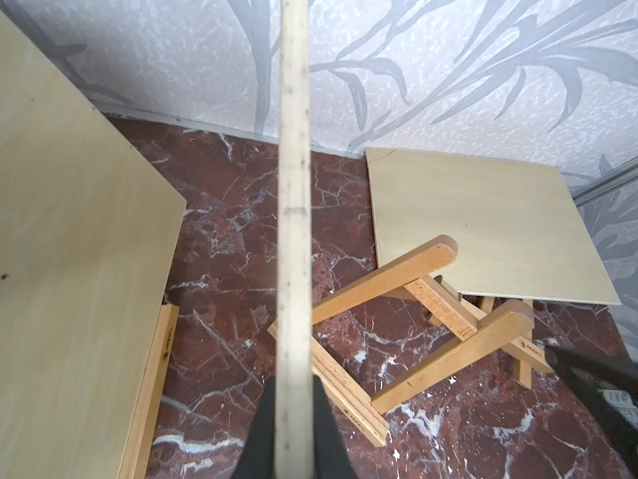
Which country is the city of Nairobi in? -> Nairobi is in Kenya.
How big is the depth gap between the point at x=168, y=85 and the point at x=161, y=206, in mm? A rough figure will do. -> About 128 mm further away.
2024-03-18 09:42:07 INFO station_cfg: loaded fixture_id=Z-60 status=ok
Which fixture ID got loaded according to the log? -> The loaded fixture ID is Z-60.
What's the range from the camera to the point at x=84, y=70, in mm? A rough figure will do. -> Approximately 423 mm.
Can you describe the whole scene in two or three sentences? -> Several light wooden pieces, some with rounded ends, sit on a reddish-brown surface with white marble-like veins. Plain pale boards are at the left and the upper right, and a pale strip crosses the view from top to bottom. Behind it all is a light wall covering with a grey leaf pattern.
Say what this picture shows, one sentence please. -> A wrist or gripper camera view looking down at wooden parts and plain boards on a dark red marbled surface, with a pale strip running down the middle.
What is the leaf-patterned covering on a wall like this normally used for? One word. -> Decoration
The wooden strip located at x=156, y=374 — depth, in mm? A rough figure will do. -> 286 mm.
Give the range difference of the point at x=594, y=62 relative to the point at x=392, y=284. I need it in mm. A rough figure will do. -> Estimated 212 mm.
